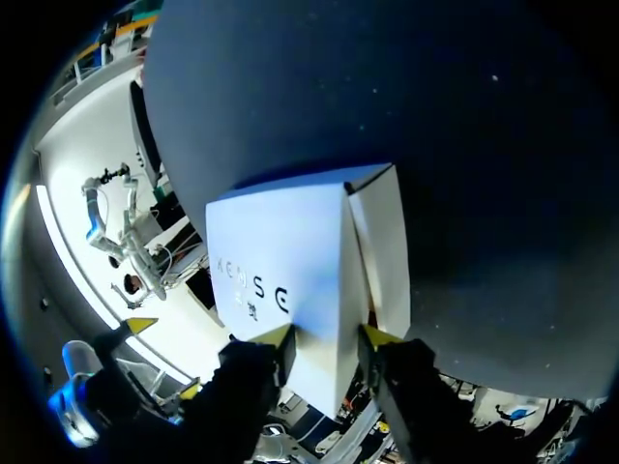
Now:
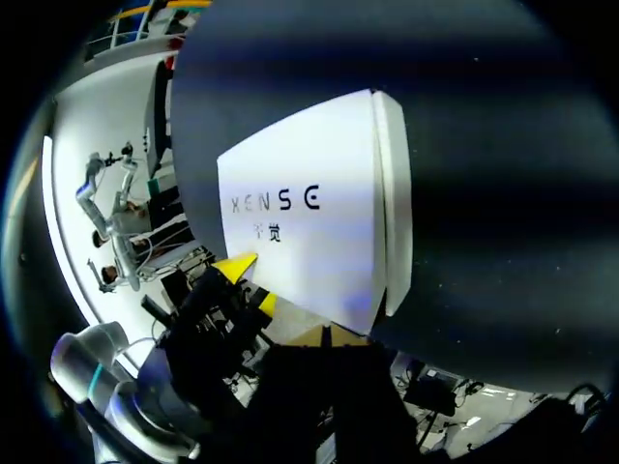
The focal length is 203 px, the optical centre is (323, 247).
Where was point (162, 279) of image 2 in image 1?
[187, 281]
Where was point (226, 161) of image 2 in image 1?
[212, 215]
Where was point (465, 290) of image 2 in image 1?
[459, 332]
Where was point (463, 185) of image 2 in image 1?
[461, 255]
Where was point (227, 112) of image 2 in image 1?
[202, 146]
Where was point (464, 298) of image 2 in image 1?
[458, 336]
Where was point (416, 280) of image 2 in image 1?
[413, 320]
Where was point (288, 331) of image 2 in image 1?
hidden
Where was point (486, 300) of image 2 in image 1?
[479, 340]
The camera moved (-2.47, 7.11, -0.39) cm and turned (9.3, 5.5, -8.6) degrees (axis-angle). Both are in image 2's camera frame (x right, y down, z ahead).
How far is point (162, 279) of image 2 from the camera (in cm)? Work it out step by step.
In image 1: (187, 281)
Lens distortion: too large to triangulate
Depth ≈ 138.9 cm
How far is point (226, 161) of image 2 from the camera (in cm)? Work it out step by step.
In image 1: (212, 215)
Lens distortion: too large to triangulate
Depth ≈ 18.8 cm
